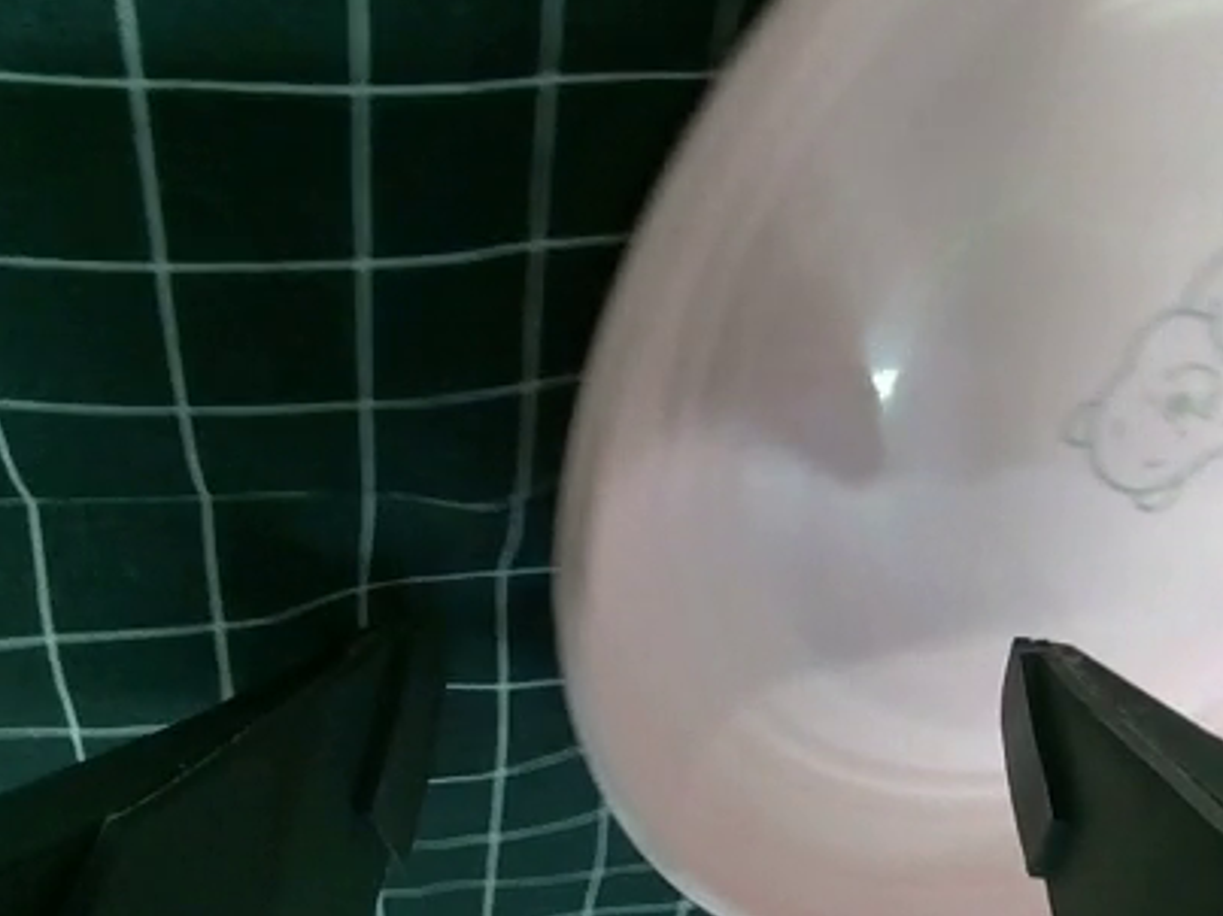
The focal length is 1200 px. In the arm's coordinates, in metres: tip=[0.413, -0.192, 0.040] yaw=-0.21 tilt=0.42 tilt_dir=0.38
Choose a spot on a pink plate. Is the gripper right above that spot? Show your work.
Pink plate: pixel (1157, 362)
Spot straight below the gripper: (694, 620)
Offset right in the picture ≈ 0.070 m
Offset up in the picture ≈ 0.021 m
Picture right, in the arm's axes = (cos(yaw), sin(yaw)) = (cos(-0.21), sin(-0.21)) = (0.978, -0.208)
Picture up, in the arm's axes = (-sin(yaw), cos(yaw)) = (0.208, 0.978)
Move = offset right × picture right + offset up × picture up = 0.070 × (0.978, -0.208) + 0.021 × (0.208, 0.978) = (0.073, 0.006) m
New position = tip + move = (0.413, -0.192) + (0.073, 0.006) = (0.486, -0.186) m
Length of the move = √(0.073² + 0.006²) = 0.073 m
Lined up (within 0.02 m)? 0.073 ≥ 0.02, so no
